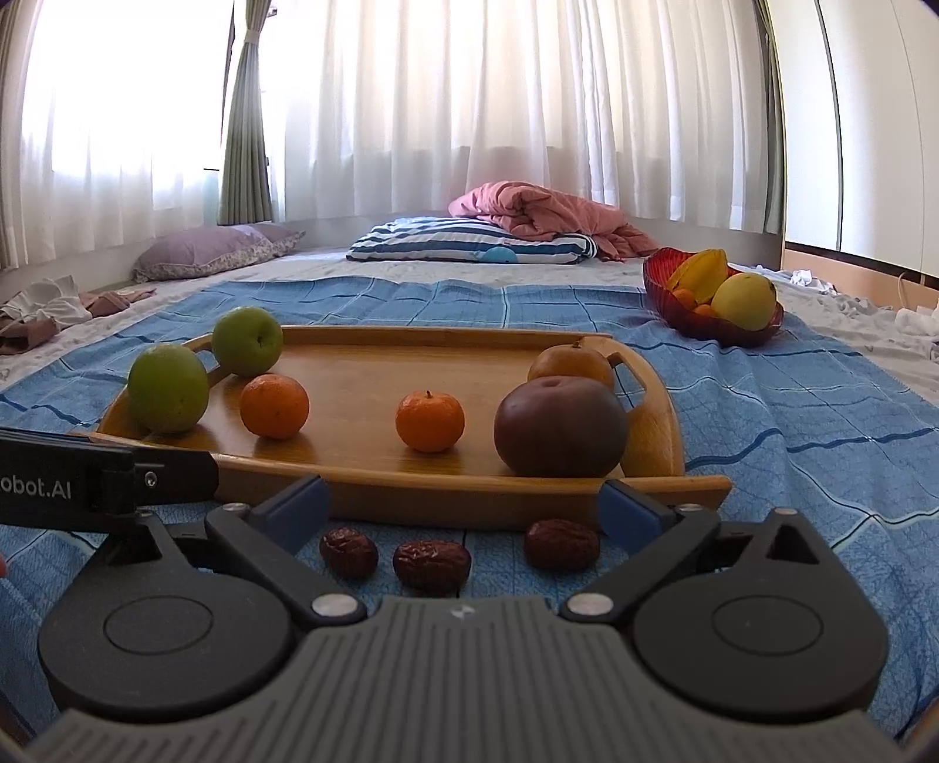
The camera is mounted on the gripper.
width of the small orange fruit @ x=428, y=419 in scene: 3.6 centimeters
the pink blanket @ x=533, y=213 or the small orange fruit @ x=428, y=419 in front: The small orange fruit
d(the red bowl @ x=663, y=263, the small orange fruit @ x=428, y=419): 50.8 centimeters
straight-line distance the pink blanket @ x=533, y=213 to the brown-orange fruit @ x=575, y=358: 101.0 centimeters
camera range to the dark fruit @ x=556, y=425: 19.1 centimeters
